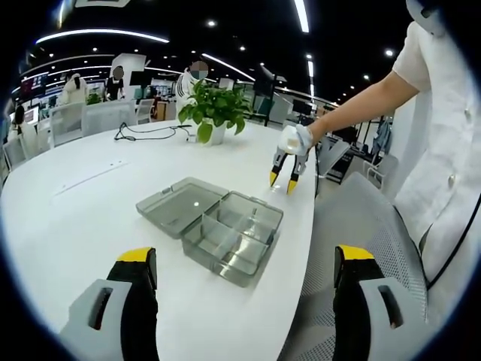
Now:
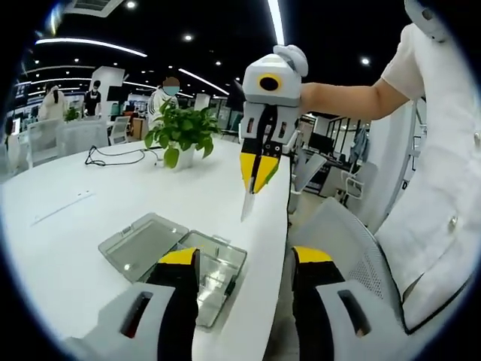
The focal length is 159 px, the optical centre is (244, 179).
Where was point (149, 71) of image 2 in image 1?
[171, 57]
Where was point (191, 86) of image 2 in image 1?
[215, 70]
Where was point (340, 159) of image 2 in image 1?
[362, 149]
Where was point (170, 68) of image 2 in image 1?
[193, 53]
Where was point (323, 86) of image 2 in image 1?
moved
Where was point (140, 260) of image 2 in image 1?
[181, 217]
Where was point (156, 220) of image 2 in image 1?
[195, 184]
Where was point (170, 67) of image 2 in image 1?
[193, 52]
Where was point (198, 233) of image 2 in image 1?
[238, 194]
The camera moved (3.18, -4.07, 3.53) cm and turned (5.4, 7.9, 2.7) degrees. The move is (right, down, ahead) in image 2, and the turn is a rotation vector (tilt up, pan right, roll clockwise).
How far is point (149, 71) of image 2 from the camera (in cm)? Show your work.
In image 1: (171, 57)
Lens distortion: too large to triangulate
Depth ~ 378.9 cm
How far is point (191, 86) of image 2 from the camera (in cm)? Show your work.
In image 1: (215, 70)
Lens distortion: too large to triangulate
Depth ~ 492.3 cm
